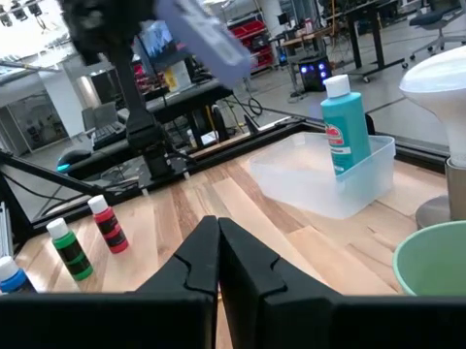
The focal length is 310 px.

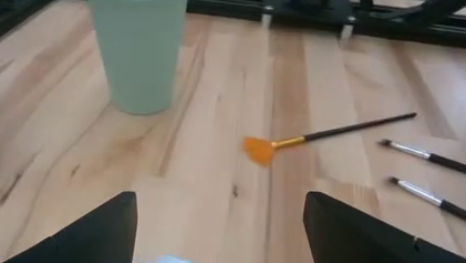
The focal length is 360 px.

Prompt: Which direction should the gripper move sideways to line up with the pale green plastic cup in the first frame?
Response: right

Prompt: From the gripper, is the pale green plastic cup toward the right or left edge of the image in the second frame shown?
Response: left

